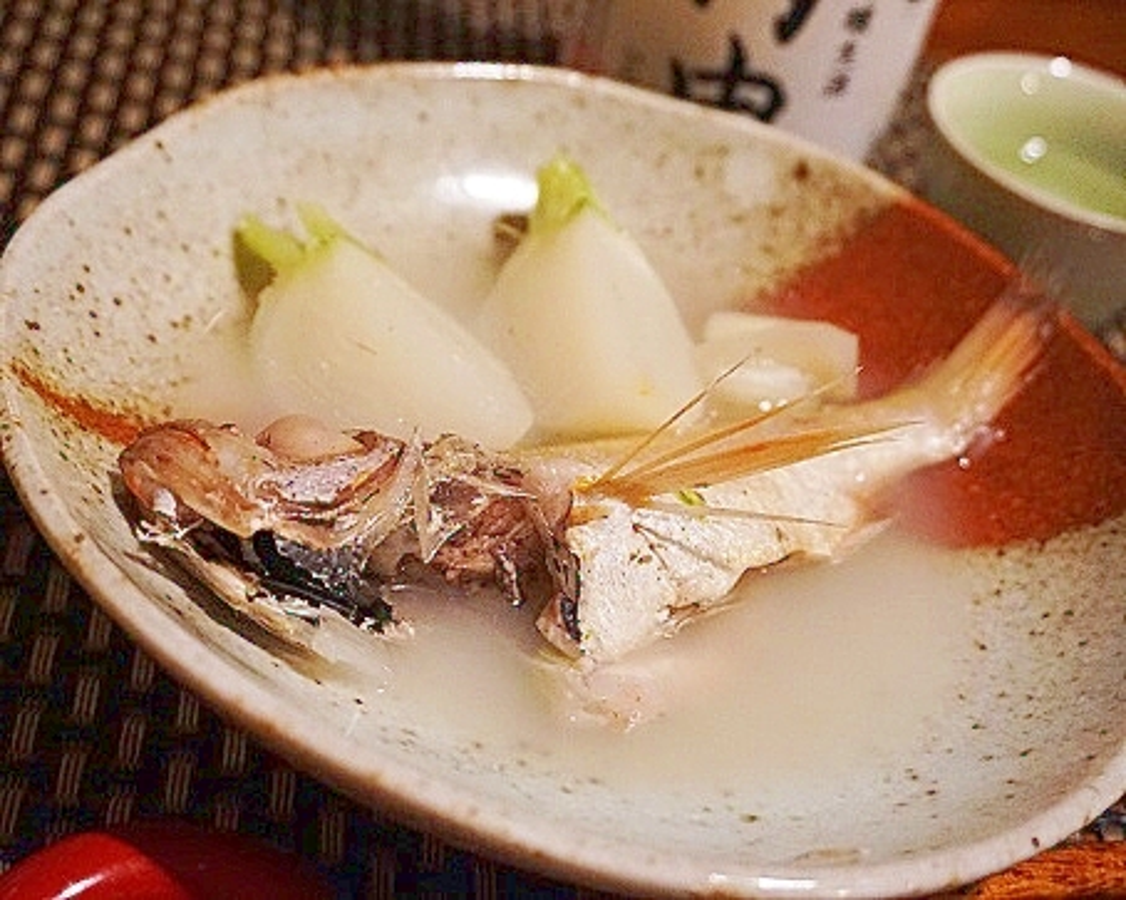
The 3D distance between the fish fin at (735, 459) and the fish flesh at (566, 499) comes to 3 centimetres.
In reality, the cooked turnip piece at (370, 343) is 3 centimetres wide.
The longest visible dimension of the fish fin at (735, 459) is 5 centimetres.
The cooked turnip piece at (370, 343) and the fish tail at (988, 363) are 13 centimetres apart.
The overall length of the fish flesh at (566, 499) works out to 15 centimetres.
